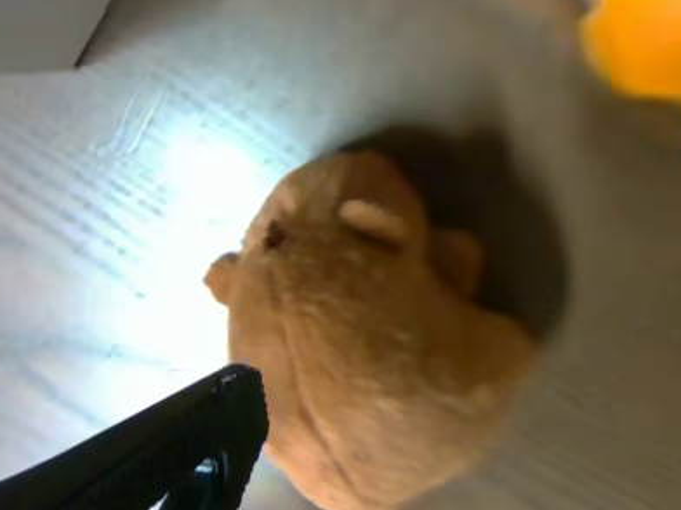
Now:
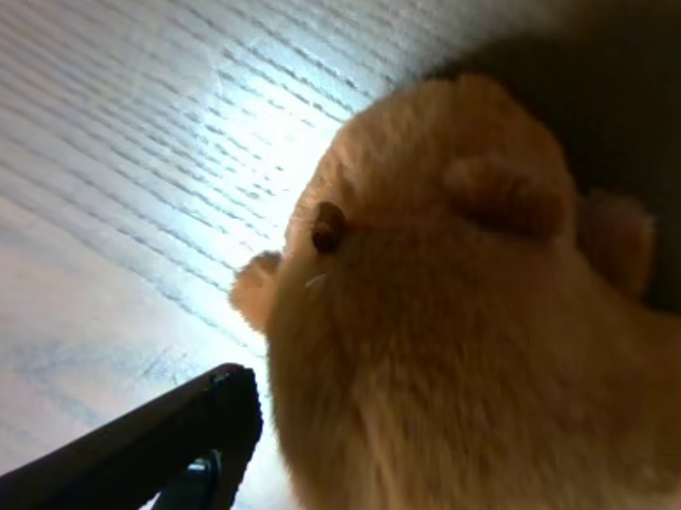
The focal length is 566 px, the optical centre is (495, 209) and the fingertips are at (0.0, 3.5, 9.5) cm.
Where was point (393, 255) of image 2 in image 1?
[309, 254]
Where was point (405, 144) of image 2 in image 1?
[319, 190]
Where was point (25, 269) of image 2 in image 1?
[22, 269]
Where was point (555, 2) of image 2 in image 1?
[430, 107]
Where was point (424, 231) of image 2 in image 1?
[326, 240]
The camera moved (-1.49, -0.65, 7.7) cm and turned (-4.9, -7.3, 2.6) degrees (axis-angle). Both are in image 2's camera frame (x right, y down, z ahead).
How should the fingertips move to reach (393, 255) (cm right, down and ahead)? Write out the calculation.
Same point in image 1: (309, 254)
Lens distortion: small
With the camera's turn undone = (309, 254) rotated by (4.9, 7.3, -2.6) degrees = (388, 211)
Disparity in y = 211 - 255 = -44 px
Pixels from centre = 211 - 209 = 2 px
Depth = (focal length * move down - pixels from centre * move ahead) / disparity = (566 * (-0.65) - 2 * 7.7) / (-44) = (-367.9 - 15.4) / (-44) = -383.3 / (-44) = 8.7 cm
Right of the camera = (x - centre x) * depth / focal length = (393 - 495) * 8.7 / 566 = -1.6 cm
Down from the camera = (y - centre y) * depth / focal length = (255 - 209) * 8.7 / 566 = 0.7 cm
From the fingertips = (right, down, depth) - fingertips = (-1.6, 0.7, 8.7) - (0.0, 3.5, 9.5) = (-1.6, -2.8, -0.8) cm
Is that point where the fingertips would close? no
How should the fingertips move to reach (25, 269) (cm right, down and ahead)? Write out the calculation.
Same point in image 1: (22, 269)
Lens distortion: small
With the camera's turn undone = (22, 269) rotated by (4.9, 7.3, -2.6) degrees = (137, 235)
Disparity in x = 137 - 25 = 112 px
Pixels from centre = 137 - 495 = -358 px
Depth = (focal length * move right - pixels from centre * move ahead) / disparity = (566 * (-1.49) - (-358) * 7.7) / 112 = (-843.34 - (-2756.6)) / 112 = 1913.26 / 112 = 17.1 cm
Right of the camera: about -14.4 cm
Down from the camera: about 1.9 cm
From the fingertips = (right, down, depth) - fingertips = (-14.4, 1.9, 17.1) - (0.0, 3.5, 9.5) = (-14.4, -1.6, 7.6) cm
Is that point where the fingertips would close? no
